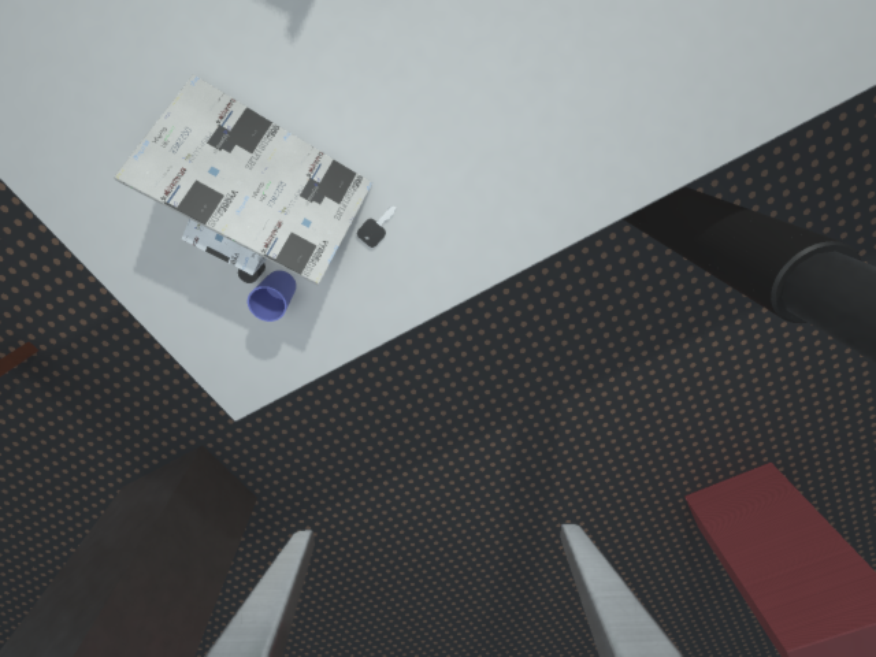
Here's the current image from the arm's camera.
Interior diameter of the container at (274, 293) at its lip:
32 mm
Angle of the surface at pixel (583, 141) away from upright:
90°
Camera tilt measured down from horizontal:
63°
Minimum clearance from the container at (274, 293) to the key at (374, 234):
80 mm
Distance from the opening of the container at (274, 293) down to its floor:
45 mm
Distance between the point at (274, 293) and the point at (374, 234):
120 mm
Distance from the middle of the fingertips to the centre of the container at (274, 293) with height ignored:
166 mm
